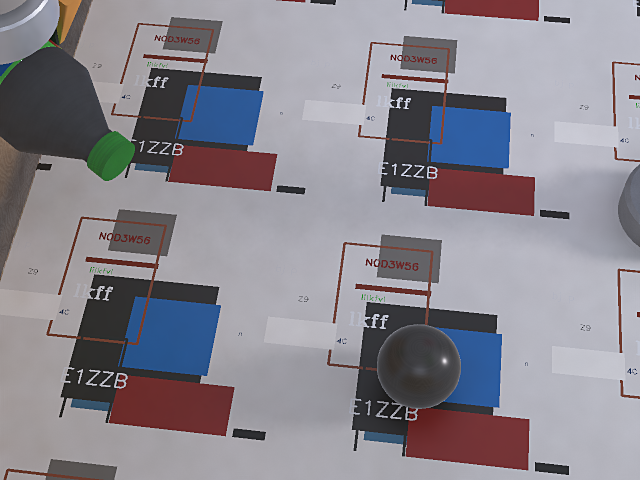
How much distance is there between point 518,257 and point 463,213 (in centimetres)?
6.5

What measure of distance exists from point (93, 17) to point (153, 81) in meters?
0.112

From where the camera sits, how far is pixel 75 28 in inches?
45.31

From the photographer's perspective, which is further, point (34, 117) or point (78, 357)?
point (78, 357)

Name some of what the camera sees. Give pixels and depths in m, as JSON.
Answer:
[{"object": "ball", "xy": [418, 366], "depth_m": 0.814}]

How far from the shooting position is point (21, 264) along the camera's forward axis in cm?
94.3

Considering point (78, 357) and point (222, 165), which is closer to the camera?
point (78, 357)

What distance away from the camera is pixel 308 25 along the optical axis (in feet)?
3.576

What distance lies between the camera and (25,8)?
0.612 meters

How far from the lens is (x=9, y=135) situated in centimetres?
67.5

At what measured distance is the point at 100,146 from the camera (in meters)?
0.669

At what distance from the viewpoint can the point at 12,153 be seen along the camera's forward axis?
3.300ft

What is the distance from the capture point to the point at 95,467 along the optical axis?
0.841 m

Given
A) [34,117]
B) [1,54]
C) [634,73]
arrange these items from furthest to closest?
1. [634,73]
2. [34,117]
3. [1,54]

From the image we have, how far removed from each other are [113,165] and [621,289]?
46.8 centimetres

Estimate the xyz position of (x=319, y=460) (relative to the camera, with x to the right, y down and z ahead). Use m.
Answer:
(0.000, 0.174, 0.841)

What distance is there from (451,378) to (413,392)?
1.25 inches

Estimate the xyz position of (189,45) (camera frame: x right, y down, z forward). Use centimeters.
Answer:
(-13.2, -19.7, 107.8)
